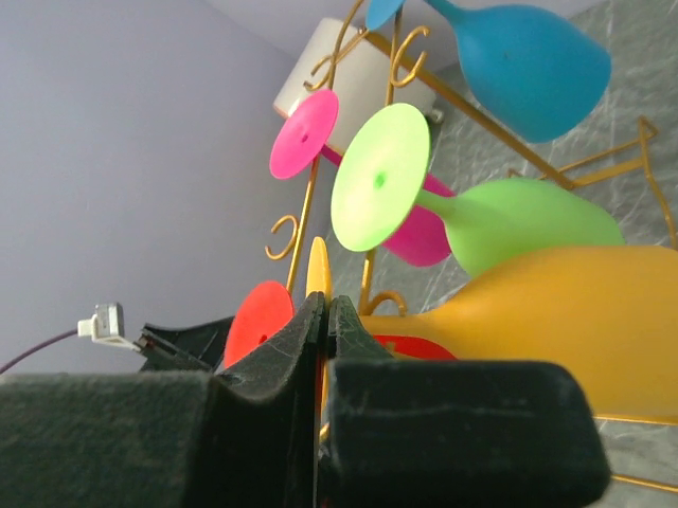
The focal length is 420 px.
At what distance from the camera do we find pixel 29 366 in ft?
2.248

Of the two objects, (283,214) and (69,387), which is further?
(283,214)

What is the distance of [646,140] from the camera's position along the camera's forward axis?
0.443 metres

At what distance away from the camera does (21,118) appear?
663 millimetres

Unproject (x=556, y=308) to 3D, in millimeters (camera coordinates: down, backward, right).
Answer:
(23, -169, 86)

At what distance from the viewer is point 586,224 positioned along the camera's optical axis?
242 millimetres

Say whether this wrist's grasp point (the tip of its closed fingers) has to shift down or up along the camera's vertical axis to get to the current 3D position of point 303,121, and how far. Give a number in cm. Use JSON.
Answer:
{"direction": "up", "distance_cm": 11.2}

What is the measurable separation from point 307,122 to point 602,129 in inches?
15.17

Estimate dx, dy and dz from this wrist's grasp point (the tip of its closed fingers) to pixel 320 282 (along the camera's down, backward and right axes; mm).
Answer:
(-5, -13, -7)

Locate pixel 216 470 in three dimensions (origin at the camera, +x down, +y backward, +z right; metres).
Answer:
(0.017, -0.032, -0.010)

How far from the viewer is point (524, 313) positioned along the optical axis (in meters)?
0.171

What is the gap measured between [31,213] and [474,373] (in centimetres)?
83.3

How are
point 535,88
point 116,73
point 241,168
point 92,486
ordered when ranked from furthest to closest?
point 241,168
point 116,73
point 535,88
point 92,486

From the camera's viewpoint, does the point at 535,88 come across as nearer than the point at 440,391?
No

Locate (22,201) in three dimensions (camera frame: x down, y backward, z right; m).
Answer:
(-0.080, -0.667, -0.526)

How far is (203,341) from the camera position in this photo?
50.9 centimetres

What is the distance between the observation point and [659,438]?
35.0 cm

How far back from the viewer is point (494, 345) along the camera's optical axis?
0.170 meters

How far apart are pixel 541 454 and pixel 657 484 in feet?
1.411

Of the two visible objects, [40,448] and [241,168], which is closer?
[40,448]

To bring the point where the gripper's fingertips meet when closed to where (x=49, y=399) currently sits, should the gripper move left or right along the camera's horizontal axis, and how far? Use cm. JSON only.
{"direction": "left", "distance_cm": 2.0}

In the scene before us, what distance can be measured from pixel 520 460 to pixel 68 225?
0.834 meters

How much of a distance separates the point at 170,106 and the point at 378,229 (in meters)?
0.731

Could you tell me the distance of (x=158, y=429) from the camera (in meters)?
0.031

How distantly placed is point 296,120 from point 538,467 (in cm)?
31.0

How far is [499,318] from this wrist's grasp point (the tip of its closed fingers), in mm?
71

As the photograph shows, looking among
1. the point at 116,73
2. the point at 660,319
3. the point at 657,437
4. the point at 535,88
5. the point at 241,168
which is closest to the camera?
the point at 660,319
